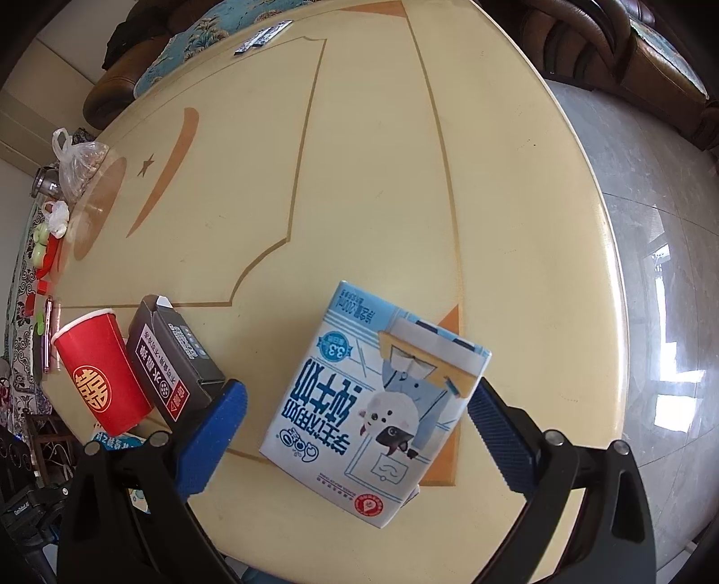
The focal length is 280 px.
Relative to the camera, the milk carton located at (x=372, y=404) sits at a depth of 96 mm.
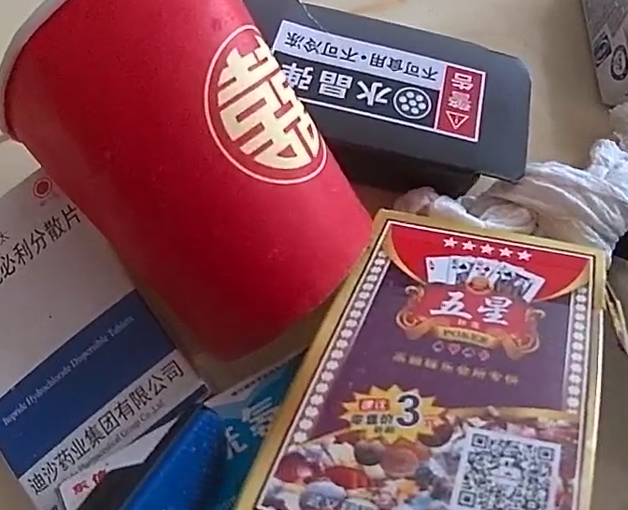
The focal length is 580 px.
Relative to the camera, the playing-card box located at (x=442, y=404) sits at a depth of 103 mm.
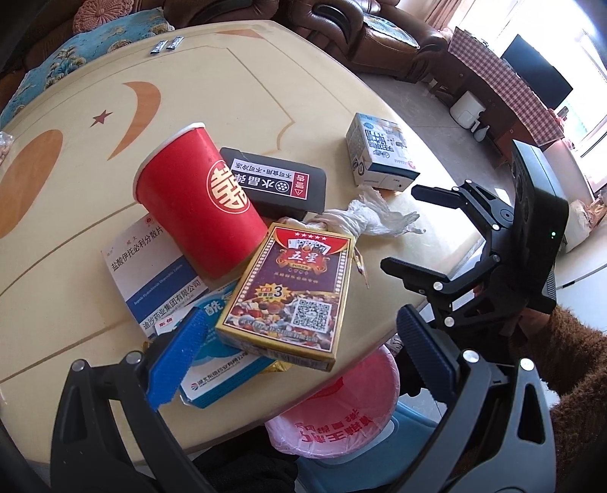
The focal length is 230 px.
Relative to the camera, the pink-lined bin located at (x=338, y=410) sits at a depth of 443 mm.
